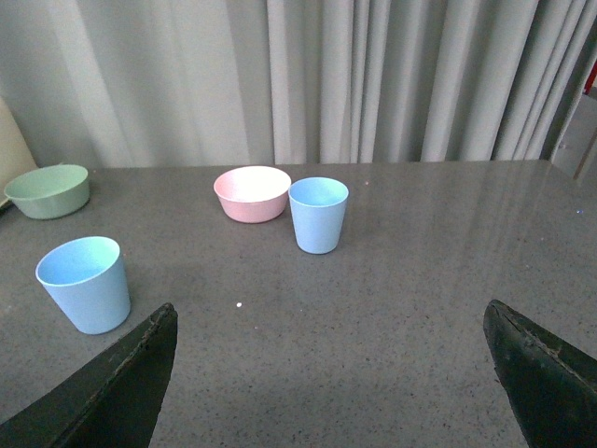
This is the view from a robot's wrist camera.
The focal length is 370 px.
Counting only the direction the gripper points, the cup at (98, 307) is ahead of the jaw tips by 20 cm.
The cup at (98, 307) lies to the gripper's left.
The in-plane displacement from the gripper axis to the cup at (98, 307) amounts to 21 cm left and 18 cm down.
